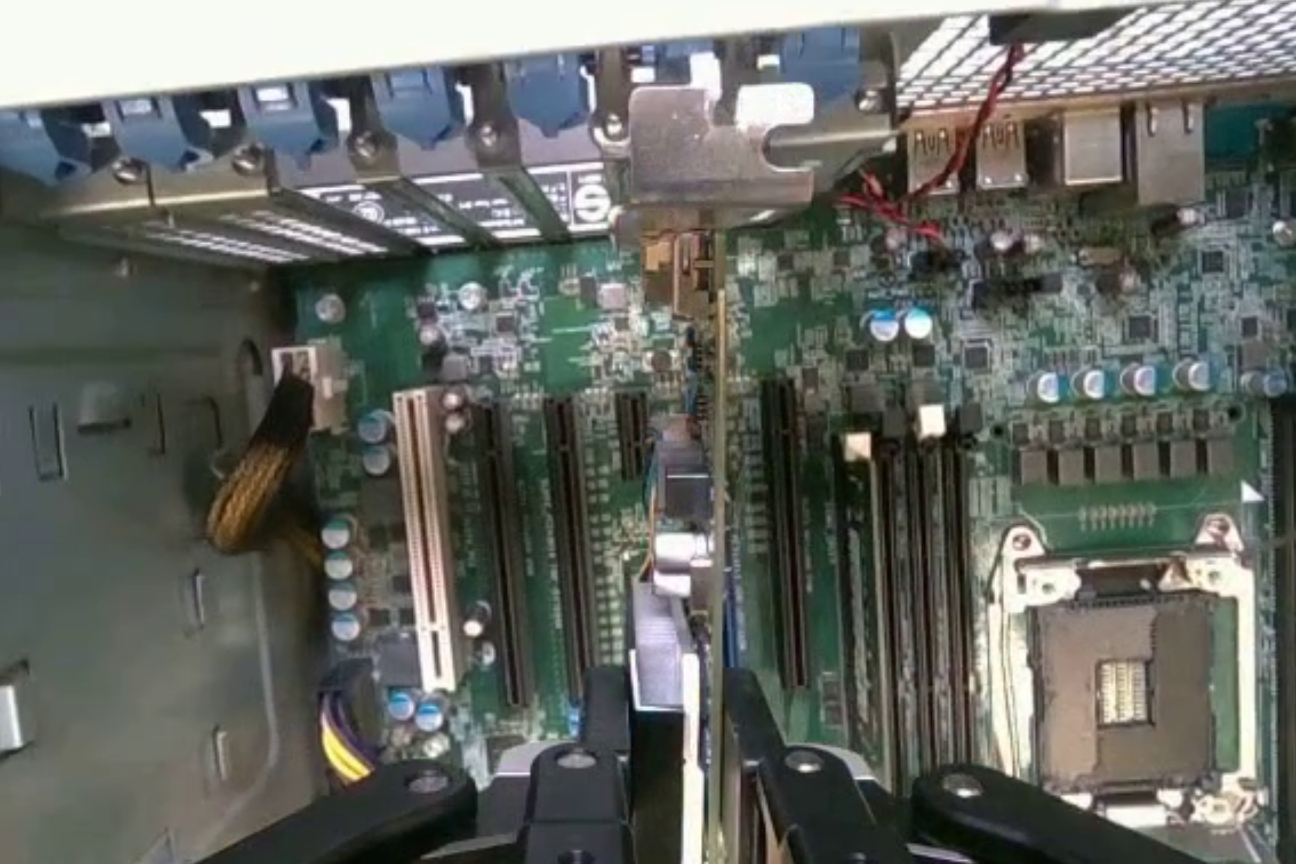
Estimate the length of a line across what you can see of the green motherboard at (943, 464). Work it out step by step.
True span ≈ 26.6 cm
Endpoints: (348, 412), (1272, 494)
Span in the image = √((1272 − 348)² + (494 − 412)²) = 928 px
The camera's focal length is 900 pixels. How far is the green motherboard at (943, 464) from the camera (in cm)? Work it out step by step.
Depth = focal length × true span / span in the image = 900 × 26.6 / 928 = 25.8 cm
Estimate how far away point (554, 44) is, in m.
0.103
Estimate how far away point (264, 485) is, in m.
0.197
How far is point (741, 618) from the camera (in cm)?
26.2
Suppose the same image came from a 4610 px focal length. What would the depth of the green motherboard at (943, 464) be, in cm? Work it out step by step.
Depth = focal length × true span / span in the image = 4610 × 26.6 / 928 = 132.1 cm
